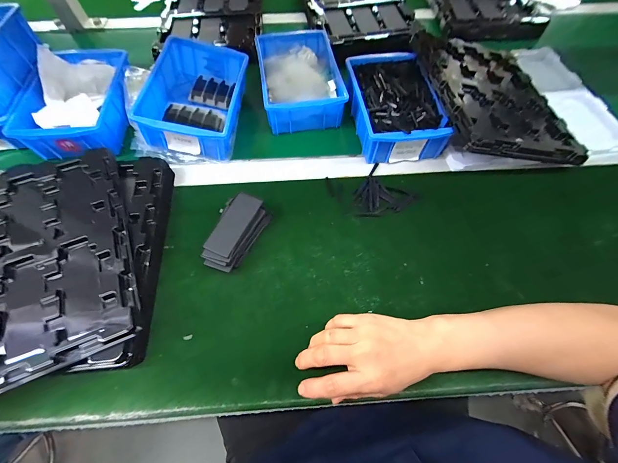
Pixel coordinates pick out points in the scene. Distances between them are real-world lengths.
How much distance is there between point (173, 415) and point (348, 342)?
0.201 m

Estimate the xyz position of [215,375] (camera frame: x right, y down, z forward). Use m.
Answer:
(-0.104, 0.160, 0.314)

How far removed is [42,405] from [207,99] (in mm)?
471

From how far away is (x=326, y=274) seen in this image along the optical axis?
0.374 metres

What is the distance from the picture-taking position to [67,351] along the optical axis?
0.936 ft

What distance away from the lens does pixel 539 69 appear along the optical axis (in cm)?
63.3

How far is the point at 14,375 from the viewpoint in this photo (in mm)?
275

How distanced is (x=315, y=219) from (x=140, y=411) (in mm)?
302

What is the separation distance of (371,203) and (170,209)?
296mm

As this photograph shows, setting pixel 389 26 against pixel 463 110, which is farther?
pixel 389 26

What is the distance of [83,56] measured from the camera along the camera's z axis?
0.497 meters

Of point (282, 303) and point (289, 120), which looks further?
point (289, 120)

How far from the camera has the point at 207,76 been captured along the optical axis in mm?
515

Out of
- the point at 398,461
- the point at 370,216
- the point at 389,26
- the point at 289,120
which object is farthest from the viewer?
the point at 389,26

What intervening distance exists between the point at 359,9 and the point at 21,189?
70.5 centimetres

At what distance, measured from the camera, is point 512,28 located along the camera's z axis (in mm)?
659

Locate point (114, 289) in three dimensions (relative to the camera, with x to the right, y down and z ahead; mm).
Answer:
(-210, 63, 304)

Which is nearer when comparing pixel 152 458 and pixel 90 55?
pixel 90 55

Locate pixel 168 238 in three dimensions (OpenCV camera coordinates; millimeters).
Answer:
(-195, 10, 392)

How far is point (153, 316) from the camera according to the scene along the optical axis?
340mm

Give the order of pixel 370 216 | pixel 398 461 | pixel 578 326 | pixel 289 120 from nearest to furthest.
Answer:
pixel 398 461
pixel 578 326
pixel 370 216
pixel 289 120

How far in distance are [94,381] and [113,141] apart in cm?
34.6

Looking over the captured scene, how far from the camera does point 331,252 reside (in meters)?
0.388
